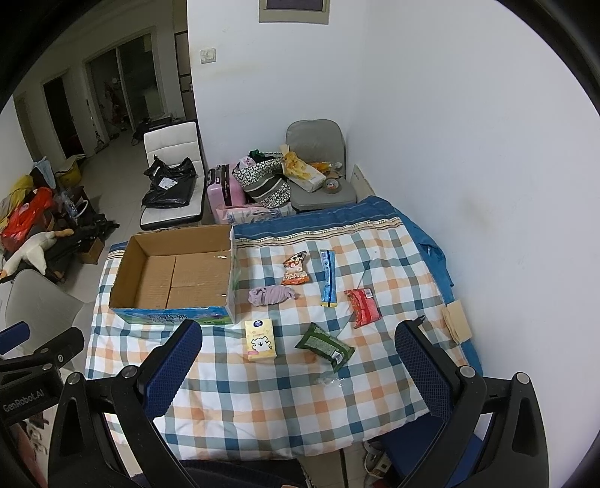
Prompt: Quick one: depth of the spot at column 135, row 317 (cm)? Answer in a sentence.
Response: It's roughly 44.6 cm from the lens.

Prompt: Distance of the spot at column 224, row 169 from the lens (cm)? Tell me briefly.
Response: Roughly 129.2 cm from the viewpoint.

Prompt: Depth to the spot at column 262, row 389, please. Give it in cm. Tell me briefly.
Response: Estimated at 43.6 cm.

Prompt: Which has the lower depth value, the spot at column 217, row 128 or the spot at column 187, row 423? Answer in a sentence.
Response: The spot at column 187, row 423 is nearer the lens.

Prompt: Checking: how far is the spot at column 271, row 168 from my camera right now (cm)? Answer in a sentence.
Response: That's 121.9 cm.

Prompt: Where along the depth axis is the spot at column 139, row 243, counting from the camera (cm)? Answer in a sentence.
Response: I'd say 57.7 cm.

